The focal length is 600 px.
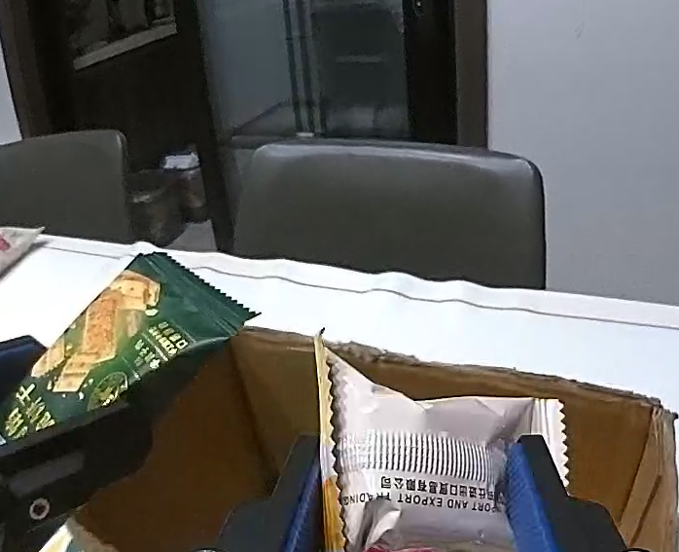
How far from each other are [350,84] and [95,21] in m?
1.881

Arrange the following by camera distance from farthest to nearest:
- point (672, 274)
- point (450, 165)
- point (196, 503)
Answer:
point (672, 274)
point (450, 165)
point (196, 503)

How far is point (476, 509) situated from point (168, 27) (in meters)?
2.862

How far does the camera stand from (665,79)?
1.072 m

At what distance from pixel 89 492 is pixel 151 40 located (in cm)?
258.7

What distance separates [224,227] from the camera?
1.854 meters

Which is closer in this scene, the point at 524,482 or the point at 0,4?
the point at 524,482

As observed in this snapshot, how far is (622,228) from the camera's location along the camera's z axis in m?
1.283

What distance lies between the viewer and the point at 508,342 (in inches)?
20.64

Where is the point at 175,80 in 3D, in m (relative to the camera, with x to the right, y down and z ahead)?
(-0.755, -0.874, 2.542)

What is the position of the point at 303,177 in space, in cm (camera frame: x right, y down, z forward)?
(-4.5, -11.7, 70.9)

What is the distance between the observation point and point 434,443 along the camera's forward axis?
0.117 metres

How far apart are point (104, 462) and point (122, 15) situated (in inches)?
126.45

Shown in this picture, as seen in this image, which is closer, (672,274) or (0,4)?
(672,274)

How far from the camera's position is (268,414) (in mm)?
347

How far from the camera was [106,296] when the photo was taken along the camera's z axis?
0.552 feet

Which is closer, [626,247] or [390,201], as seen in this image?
[390,201]

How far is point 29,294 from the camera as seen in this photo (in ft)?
2.323

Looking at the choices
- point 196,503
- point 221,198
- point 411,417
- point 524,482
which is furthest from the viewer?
point 221,198

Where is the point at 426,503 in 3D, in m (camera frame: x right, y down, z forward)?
(0.016, 0.043, 0.107)

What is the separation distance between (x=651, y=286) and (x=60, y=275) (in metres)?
1.276

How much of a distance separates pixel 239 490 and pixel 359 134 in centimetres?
130.9

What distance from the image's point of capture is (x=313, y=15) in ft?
4.646
